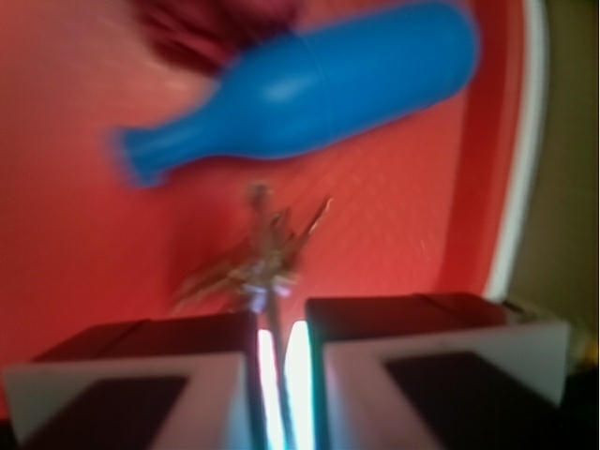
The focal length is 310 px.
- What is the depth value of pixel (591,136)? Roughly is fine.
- 13cm.
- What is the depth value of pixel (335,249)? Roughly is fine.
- 13cm.
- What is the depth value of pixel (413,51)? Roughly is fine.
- 9cm.
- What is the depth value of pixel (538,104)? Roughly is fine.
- 14cm.
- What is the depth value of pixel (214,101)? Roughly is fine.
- 8cm.
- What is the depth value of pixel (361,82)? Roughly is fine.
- 8cm.
